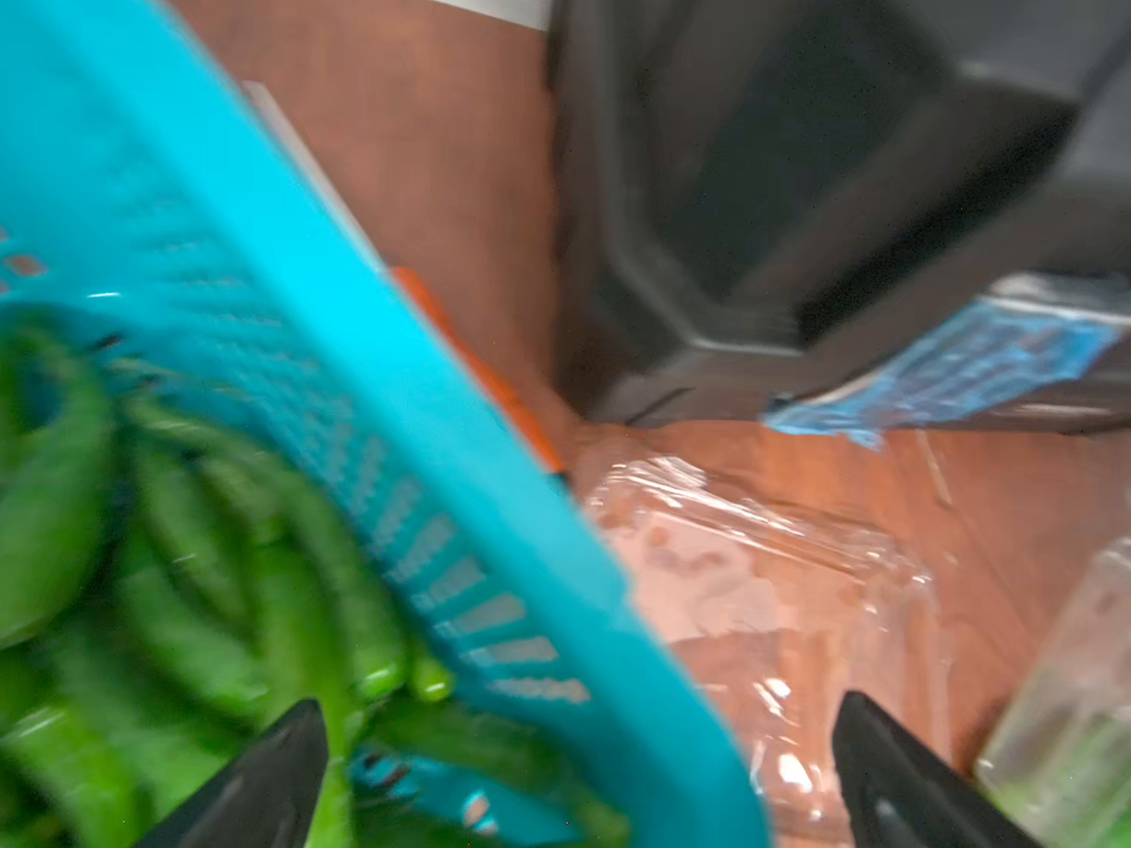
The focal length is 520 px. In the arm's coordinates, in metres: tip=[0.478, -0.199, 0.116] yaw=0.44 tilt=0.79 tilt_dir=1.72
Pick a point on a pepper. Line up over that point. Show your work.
Pepper: at (191, 646)
Spot straight below the gripper: (573, 696)
Error right in the picture ≈ -0.086 m
Error up in the picture ≈ 0.006 m
Picture right, in the arm's axes = (cos(yaw), sin(yaw)) = (cos(0.44), sin(0.44)) = (0.905, 0.426)
Picture up, in the arm's axes = (-sin(yaw), cos(yaw)) = (-0.426, 0.905)
Move = error right · picture right + error up · picture up = -0.086 · (0.905, 0.426) + 0.006 · (-0.426, 0.905) = (-0.080, -0.031) m
Target = tip + move = (0.478, -0.199) + (-0.080, -0.031) = (0.398, -0.230) m
Length of the move = √((-0.080)² + (-0.031)²) = 0.086 m
Lined up before the move (within 0.02 m)? 0.086 ≥ 0.02, so no
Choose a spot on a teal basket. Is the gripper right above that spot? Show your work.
Teal basket: at (78, 177)
Spot straight below the gripper: (573, 696)
Error right in the picture ≈ -0.118 m
Error up in the picture ≈ 0.110 m
Picture right, in the arm's axes = (cos(yaw), sin(yaw)) = (cos(0.44), sin(0.44)) = (0.905, 0.426)
Picture up, in the arm's axes = (-sin(yaw), cos(yaw)) = (-0.426, 0.905)
Move = error right · picture right + error up · picture up = -0.118 · (0.905, 0.426) + 0.110 · (-0.426, 0.905) = (-0.154, 0.049) m
Target = tip + move = (0.478, -0.199) + (-0.154, 0.049) = (0.324, -0.150) m
Length of the move = √((-0.154)² + 0.049²) = 0.162 m
Lined up (within 0.02 m)? 0.162 ≥ 0.02, so no
